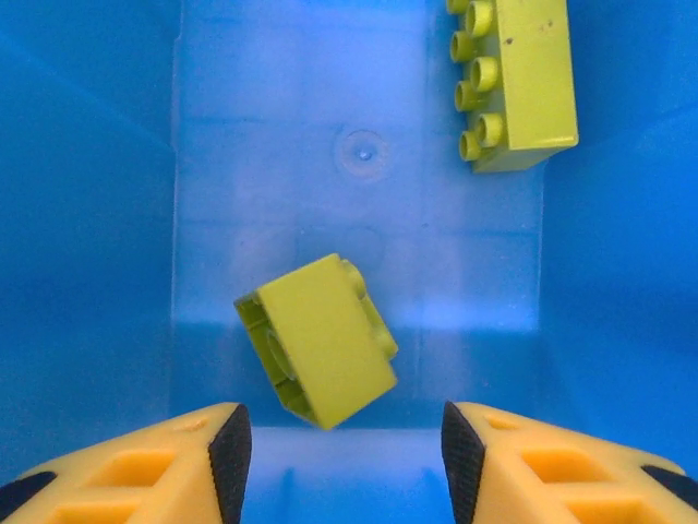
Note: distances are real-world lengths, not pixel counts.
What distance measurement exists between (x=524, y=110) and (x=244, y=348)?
4.37 inches

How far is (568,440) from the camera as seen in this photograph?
69 mm

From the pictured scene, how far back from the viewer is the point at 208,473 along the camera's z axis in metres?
0.07

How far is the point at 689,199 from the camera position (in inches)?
3.57

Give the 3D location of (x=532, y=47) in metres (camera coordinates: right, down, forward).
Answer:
(0.051, -0.058, 0.114)

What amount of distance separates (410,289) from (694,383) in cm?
7.8

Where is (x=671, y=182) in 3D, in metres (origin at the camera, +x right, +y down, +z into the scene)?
(0.074, -0.018, 0.095)

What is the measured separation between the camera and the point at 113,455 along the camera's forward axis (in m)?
0.07

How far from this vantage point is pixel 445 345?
146 millimetres

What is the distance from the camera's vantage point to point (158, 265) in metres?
0.13

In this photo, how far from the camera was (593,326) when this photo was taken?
0.12m

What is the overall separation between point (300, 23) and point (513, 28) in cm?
6.9

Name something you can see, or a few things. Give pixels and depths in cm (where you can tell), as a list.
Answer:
- lime lego (322, 345)
- blue bin (360, 154): 14.4 cm

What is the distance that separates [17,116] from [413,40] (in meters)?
0.12

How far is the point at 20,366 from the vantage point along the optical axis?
7.4 centimetres

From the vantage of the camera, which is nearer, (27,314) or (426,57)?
(27,314)

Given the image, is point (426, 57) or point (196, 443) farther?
point (426, 57)
